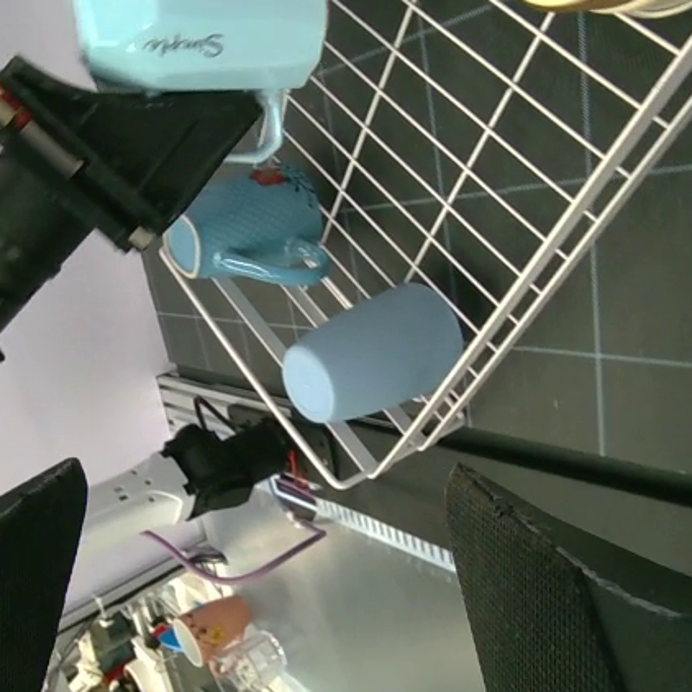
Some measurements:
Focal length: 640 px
the beige cup located at x=205, y=628_width: 7.1 centimeters.
the beige cup located at x=205, y=628 longest visible dimension: 11.8 centimeters.
closer to camera (the pale blue handled mug located at x=253, y=225 vs the beige cup located at x=205, y=628): The pale blue handled mug.
